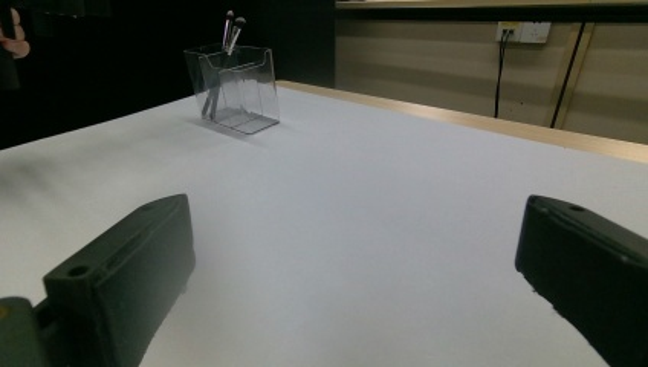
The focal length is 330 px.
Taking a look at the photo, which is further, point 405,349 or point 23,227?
point 23,227

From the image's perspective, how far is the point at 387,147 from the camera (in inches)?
15.30

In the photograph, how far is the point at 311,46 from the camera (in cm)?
127.5

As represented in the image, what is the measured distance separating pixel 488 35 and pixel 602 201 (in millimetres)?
1287

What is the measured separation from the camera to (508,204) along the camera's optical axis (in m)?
0.28

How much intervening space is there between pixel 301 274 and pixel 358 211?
0.08 m

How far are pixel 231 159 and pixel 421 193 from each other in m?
0.22

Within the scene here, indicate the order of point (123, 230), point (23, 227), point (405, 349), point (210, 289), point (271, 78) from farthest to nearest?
1. point (271, 78)
2. point (23, 227)
3. point (210, 289)
4. point (405, 349)
5. point (123, 230)

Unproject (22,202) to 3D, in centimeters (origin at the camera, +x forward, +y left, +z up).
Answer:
(33.8, 30.9, -2.0)

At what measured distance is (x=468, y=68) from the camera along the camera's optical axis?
56.16 inches

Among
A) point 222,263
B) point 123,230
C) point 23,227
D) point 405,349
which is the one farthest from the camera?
point 23,227

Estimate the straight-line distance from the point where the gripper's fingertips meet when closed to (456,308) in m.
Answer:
0.13

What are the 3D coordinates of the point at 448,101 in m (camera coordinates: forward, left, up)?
(1.549, -0.585, 0.380)

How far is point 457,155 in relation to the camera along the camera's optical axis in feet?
1.18

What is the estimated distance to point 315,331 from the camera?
193 millimetres

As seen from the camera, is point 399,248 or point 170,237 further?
point 399,248

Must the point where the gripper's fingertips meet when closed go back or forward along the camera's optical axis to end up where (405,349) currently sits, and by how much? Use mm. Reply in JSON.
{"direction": "forward", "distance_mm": 67}

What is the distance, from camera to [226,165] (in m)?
0.38

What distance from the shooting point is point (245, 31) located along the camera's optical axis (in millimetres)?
1009

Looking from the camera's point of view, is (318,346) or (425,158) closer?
(318,346)

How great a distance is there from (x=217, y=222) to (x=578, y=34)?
143.6 centimetres

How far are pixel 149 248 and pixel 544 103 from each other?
1581 mm

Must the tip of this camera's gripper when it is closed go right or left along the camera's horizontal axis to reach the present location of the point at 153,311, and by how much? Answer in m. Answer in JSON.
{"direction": "left", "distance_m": 0.045}

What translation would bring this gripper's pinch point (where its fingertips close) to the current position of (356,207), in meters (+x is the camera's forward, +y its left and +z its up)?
(0.181, -0.021, -0.015)

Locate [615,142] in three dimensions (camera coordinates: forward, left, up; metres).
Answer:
(0.400, -0.354, 0.049)

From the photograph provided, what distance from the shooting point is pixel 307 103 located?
0.54m

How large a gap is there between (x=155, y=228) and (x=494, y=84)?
1.58 meters
